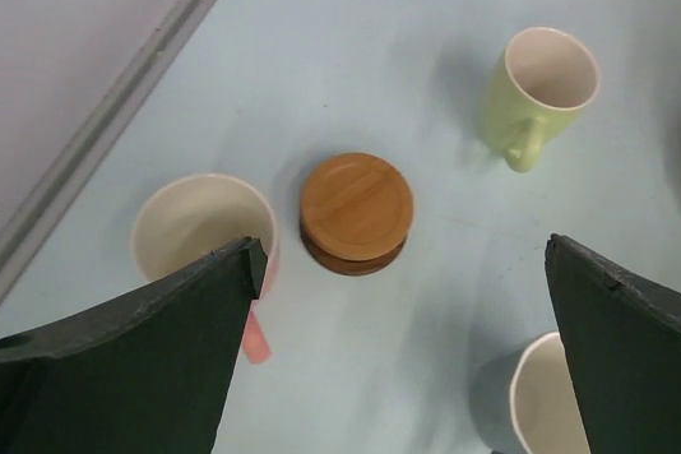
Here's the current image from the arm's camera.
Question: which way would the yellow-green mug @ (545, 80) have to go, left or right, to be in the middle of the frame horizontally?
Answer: Left

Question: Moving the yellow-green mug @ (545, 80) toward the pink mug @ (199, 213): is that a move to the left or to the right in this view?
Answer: Left

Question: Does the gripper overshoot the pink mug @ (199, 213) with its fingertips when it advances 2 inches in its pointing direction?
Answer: No

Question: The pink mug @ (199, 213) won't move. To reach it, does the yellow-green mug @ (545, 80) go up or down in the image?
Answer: Down

